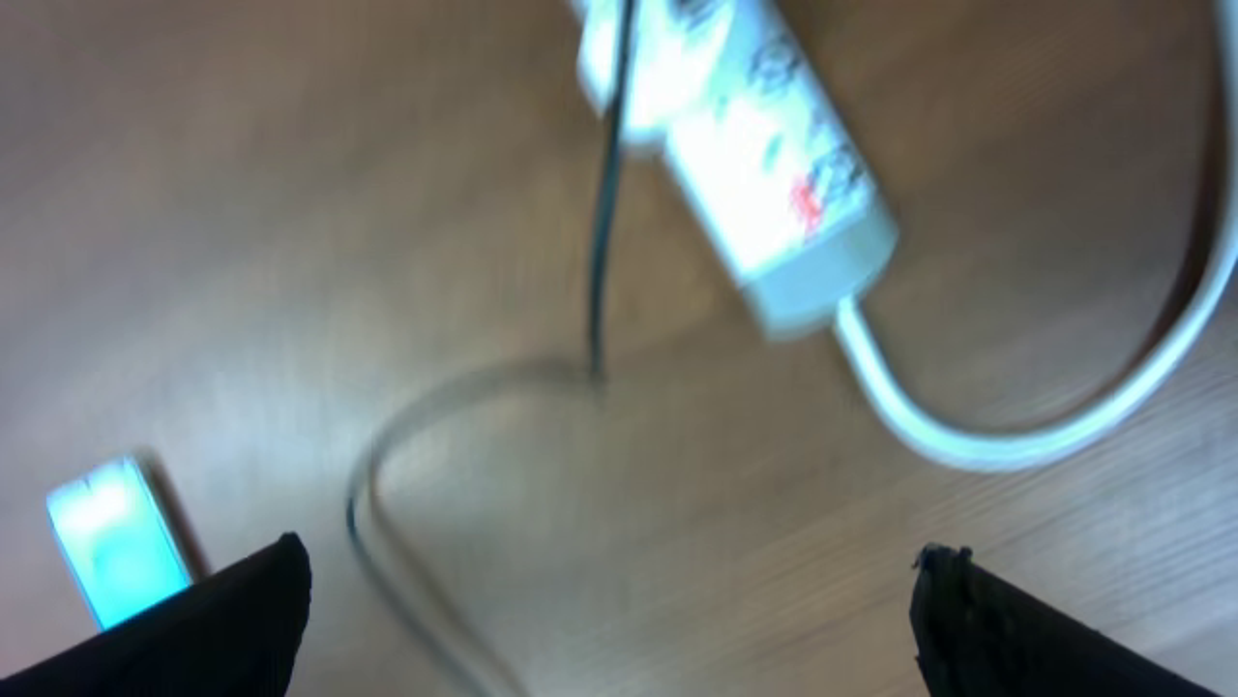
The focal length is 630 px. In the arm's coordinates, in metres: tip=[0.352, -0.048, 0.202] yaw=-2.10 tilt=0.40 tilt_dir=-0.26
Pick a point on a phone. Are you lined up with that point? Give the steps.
Phone: at (118, 539)
Going straight down, the gripper lands at: (665, 399)
Gap right in the picture ≈ -0.302 m
Gap up in the picture ≈ -0.083 m
Picture right, in the arm's axes = (cos(yaw), sin(yaw)) = (cos(-2.10), sin(-2.10)) = (-0.505, -0.863)
Picture up, in the arm's axes = (-sin(yaw), cos(yaw)) = (0.863, -0.505)
Move = gap right · picture right + gap up · picture up = -0.302 · (-0.505, -0.863) + (-0.083) · (0.863, -0.505) = (0.081, 0.303) m
Target = tip + move = (0.352, -0.048) + (0.081, 0.303) = (0.433, 0.255) m
Distance to move = √(0.081² + 0.303²) = 0.314 m
Lined up (within 0.02 m)? 0.314 ≥ 0.02, so no
